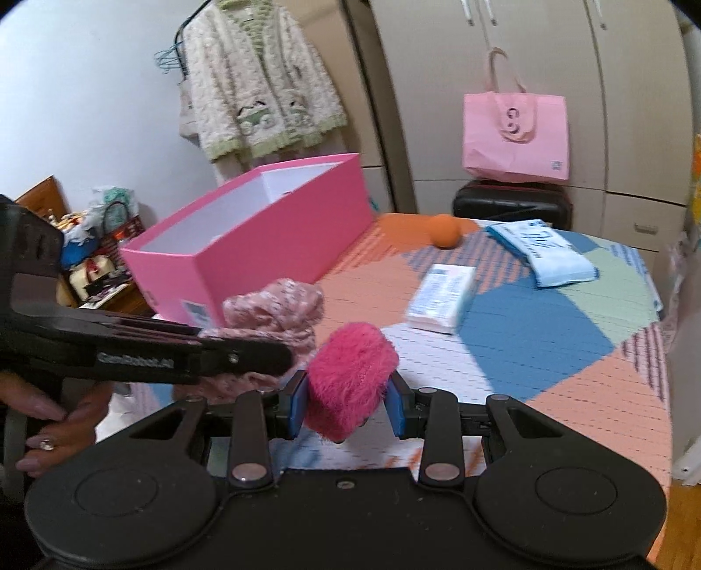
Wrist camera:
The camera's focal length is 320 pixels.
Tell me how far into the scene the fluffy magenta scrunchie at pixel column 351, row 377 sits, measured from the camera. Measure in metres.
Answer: 0.132 metres
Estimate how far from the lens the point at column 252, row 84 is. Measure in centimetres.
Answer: 86.7 centimetres
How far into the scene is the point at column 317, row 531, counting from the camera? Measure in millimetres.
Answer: 41 millimetres
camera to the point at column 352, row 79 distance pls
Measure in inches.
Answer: 41.2 inches
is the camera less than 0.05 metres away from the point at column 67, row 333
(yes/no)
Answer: No
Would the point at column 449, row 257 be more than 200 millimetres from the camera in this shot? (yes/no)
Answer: Yes
